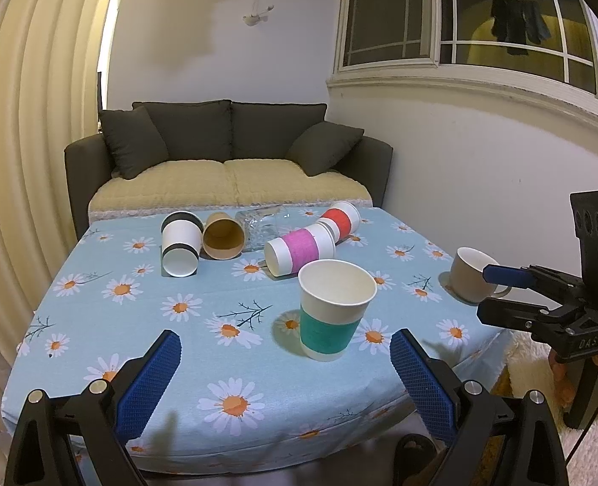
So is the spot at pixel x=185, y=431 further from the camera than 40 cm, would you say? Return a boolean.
false
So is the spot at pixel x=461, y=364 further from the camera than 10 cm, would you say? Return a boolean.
true
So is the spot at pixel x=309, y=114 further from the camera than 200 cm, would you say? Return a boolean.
false
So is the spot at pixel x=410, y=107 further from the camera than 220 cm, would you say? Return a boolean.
false
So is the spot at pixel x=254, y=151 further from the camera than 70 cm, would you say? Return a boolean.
true
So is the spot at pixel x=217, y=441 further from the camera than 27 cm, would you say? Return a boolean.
false
